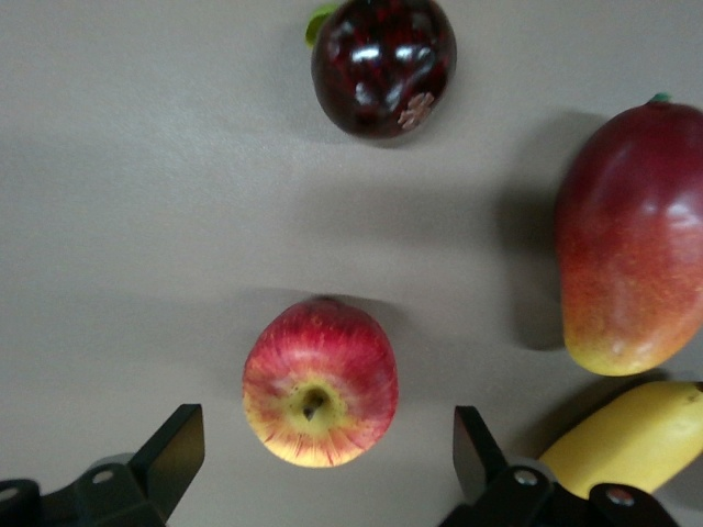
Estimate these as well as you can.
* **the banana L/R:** Right.
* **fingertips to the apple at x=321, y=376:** 0.1 in to the left, then 0.7 in up, then 0.5 in forward.
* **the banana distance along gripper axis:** 1.6 in.
